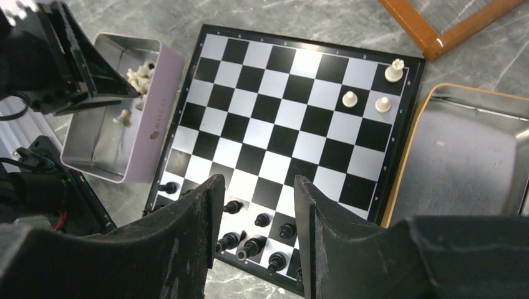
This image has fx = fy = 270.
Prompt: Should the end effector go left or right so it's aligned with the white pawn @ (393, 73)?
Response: The white pawn @ (393, 73)? right.

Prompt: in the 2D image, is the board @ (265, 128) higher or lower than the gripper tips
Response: The board @ (265, 128) is higher in the 2D image.

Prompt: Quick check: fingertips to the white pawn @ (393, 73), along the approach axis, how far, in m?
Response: 0.160 meters more.

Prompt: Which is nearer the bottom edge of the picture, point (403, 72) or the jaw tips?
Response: The jaw tips are closer to the bottom edge than point (403, 72).

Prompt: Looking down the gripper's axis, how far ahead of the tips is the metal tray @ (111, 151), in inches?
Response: That'd be 6.8 inches.

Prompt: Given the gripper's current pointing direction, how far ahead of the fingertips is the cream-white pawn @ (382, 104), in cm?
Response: Close to 13.7 centimeters.

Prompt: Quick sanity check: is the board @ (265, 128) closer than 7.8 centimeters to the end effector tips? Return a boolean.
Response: False

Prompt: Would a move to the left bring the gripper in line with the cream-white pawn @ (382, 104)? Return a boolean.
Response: False

